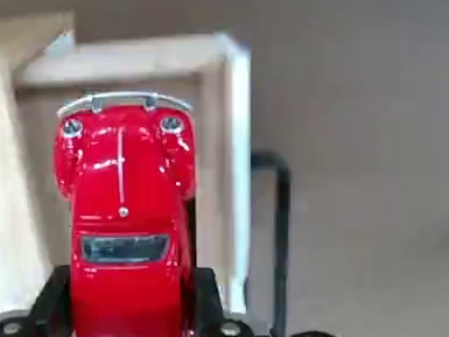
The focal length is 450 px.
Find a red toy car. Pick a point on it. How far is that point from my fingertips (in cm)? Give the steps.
Where the fingertips would meet: at (135, 289), depth ≈ 15.6 cm
Red toy car: at (123, 151), depth ≈ 13.7 cm
Forward = object depth - fingertip depth = 13.7 - 15.6 = -1.9 cm
Right of the fingertips ≈ -0.3 cm
Down from the fingertips ≈ -4.8 cm
Straight-line distance = √(forward² + right² + down²) = √((-1.9)² + (-0.3)² + (-4.8)²) = 5.2 cm
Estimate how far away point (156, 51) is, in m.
0.262
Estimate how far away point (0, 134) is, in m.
0.231
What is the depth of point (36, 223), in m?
0.252
